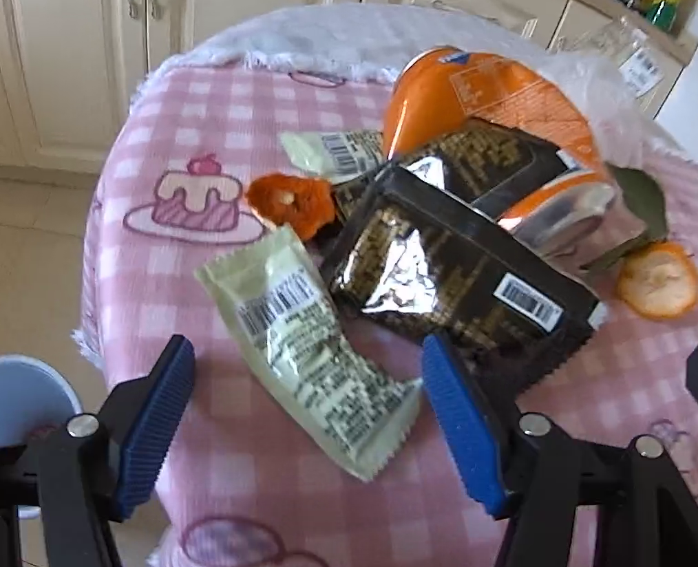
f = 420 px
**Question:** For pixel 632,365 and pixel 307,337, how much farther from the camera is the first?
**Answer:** 3.5 centimeters

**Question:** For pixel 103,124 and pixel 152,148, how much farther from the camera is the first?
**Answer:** 66.3 centimeters

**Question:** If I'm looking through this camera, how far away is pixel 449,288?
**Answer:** 13.0 centimeters

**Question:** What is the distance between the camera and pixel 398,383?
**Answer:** 13.0 centimeters

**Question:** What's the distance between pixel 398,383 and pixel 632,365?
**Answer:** 12.6 centimeters

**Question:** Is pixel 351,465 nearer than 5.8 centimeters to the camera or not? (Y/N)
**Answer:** N

